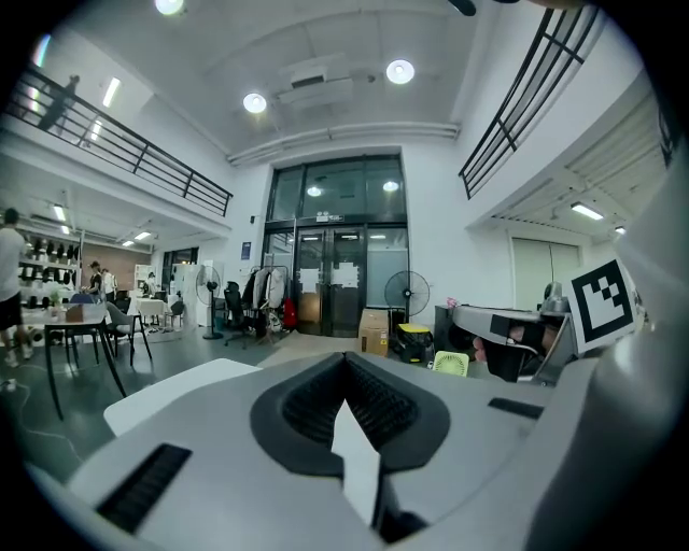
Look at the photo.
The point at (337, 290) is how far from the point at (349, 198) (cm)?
256 centimetres.
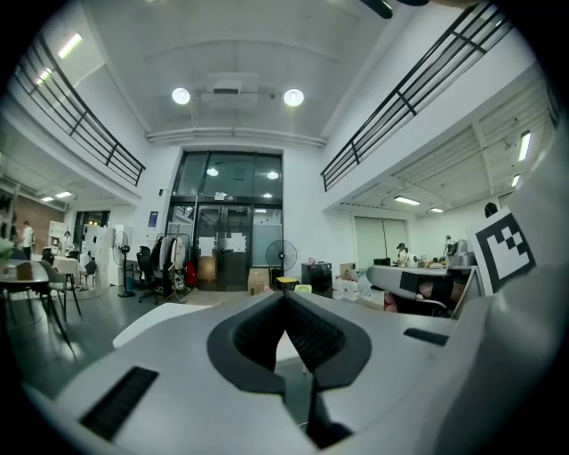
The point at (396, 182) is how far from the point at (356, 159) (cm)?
121 centimetres.
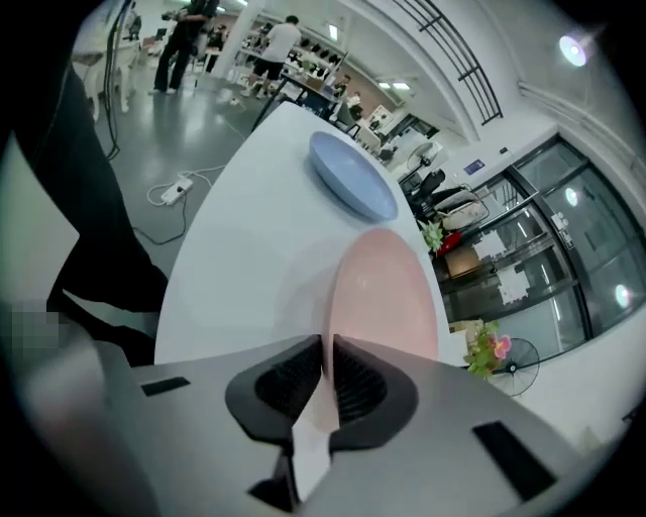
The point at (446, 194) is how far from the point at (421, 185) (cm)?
116 centimetres.
